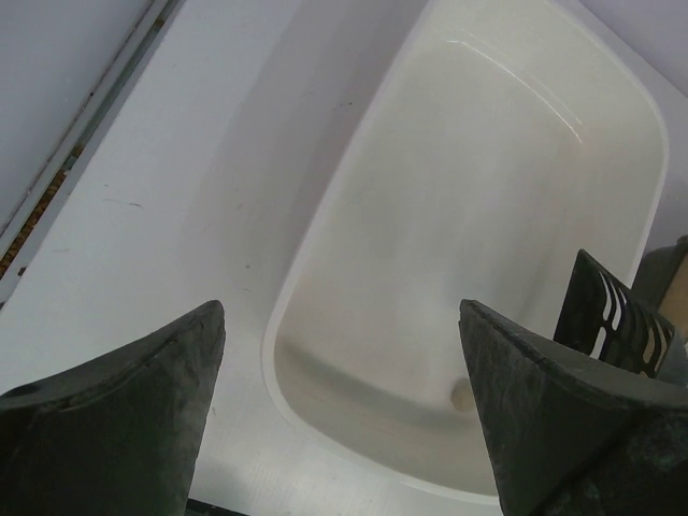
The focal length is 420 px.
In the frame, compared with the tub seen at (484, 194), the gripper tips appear lower.
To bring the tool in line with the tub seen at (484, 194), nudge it right.
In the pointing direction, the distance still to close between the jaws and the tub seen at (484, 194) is 0.281 m.
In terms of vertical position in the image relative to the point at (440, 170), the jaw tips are further down.
